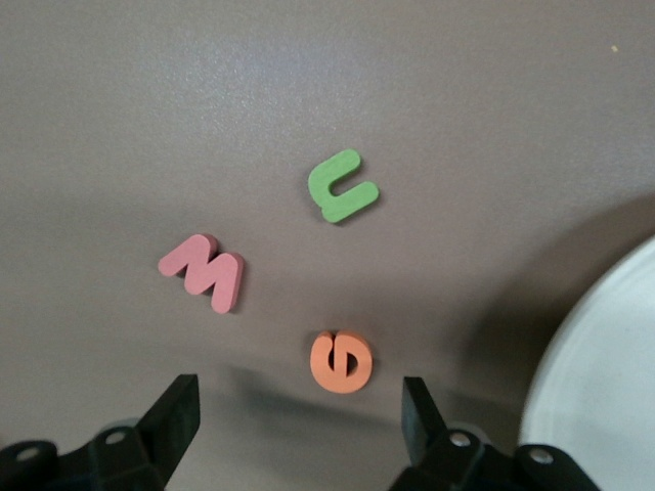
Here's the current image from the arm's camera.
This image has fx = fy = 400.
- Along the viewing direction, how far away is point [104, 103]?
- Point [104, 103] sits 0.173m from the camera.
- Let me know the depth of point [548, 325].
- The scene depth at point [548, 325] is 0.158m.
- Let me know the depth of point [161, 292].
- The range from the camera to point [161, 292] is 0.178m.
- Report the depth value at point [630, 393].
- The distance between the lens and point [630, 393] is 0.151m.
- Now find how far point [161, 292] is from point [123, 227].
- From point [123, 227] to point [161, 292] it is 0.034m.
